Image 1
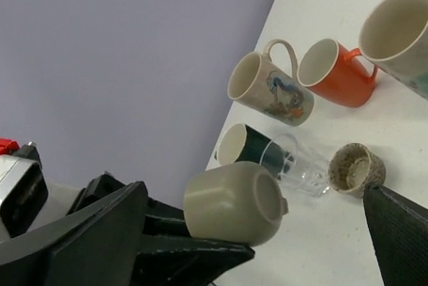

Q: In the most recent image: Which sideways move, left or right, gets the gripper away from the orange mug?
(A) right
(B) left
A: B
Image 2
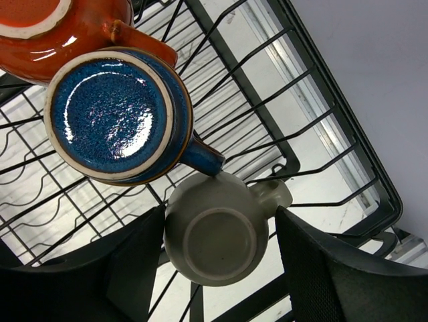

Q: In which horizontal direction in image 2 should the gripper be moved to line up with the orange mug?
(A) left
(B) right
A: A
